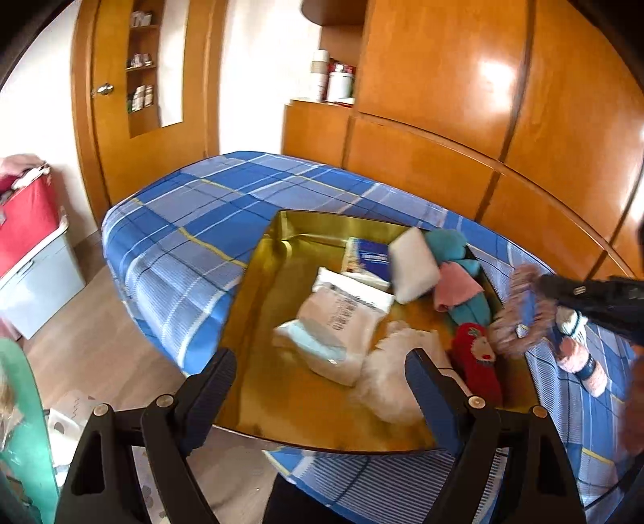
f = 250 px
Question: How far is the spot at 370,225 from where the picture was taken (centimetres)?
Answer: 32.8

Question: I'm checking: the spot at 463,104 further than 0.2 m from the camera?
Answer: Yep.

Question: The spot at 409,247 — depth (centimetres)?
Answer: 29.2

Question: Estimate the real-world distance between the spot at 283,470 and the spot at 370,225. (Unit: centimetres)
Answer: 30.7

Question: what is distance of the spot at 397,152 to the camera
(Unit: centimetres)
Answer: 53.4

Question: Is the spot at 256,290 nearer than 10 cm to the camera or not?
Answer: Nope.

